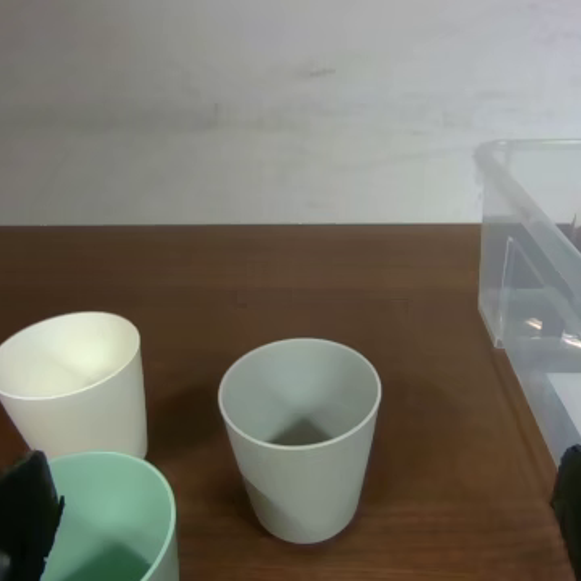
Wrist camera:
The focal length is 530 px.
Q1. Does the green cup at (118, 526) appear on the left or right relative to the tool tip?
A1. left

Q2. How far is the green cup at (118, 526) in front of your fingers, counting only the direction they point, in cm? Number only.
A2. 9.2

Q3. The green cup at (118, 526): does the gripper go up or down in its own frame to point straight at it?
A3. down

